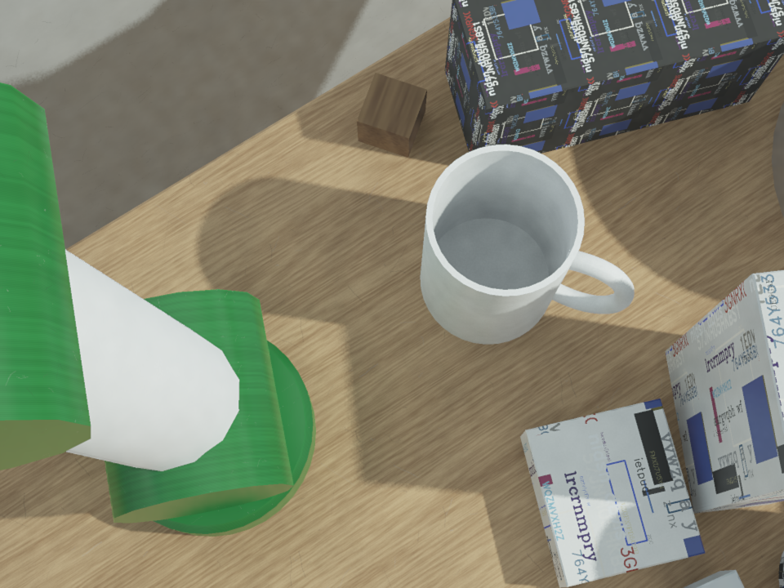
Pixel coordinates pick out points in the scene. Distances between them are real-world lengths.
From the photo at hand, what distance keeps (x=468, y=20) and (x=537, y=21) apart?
0.036 metres

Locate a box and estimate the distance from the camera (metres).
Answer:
(611, 493), 0.634 metres

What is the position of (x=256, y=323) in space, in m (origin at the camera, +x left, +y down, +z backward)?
(0.064, 0.014, -0.576)

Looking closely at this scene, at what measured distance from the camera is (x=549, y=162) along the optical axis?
58.9cm

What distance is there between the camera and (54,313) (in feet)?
1.038

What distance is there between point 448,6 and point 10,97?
130.6 cm

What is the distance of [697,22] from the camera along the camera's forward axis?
62.9cm

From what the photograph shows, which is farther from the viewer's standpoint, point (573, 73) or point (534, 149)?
point (534, 149)

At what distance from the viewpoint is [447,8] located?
157.9 centimetres

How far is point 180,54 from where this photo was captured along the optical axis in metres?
1.269

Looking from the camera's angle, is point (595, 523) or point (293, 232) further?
point (293, 232)

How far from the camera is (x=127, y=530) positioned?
0.657 metres

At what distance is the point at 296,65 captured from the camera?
146.1 cm

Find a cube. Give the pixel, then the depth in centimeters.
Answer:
(391, 114), 68.2 centimeters

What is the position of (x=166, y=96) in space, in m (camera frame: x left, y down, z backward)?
(0.247, -0.215, -1.332)

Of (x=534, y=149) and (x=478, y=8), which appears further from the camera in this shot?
(x=534, y=149)

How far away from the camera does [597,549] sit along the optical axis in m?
0.627

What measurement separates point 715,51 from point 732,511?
0.245m

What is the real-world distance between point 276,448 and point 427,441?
0.133 metres
